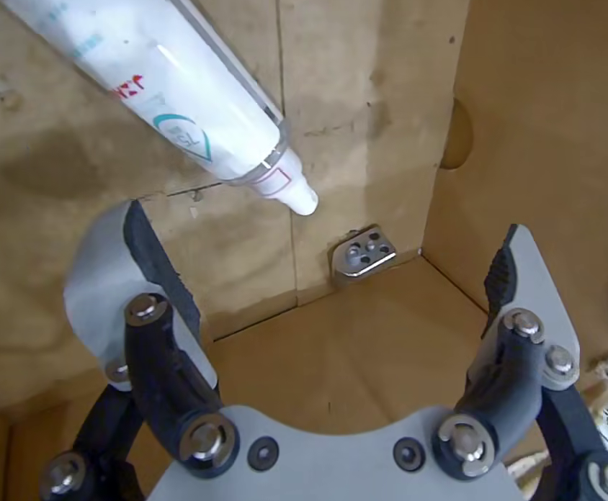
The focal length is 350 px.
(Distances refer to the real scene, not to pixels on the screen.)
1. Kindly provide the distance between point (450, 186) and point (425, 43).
97 millimetres.
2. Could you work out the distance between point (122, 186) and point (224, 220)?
51 millimetres.
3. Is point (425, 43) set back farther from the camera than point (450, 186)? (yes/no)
No.
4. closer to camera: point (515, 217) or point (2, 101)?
Point (2, 101).
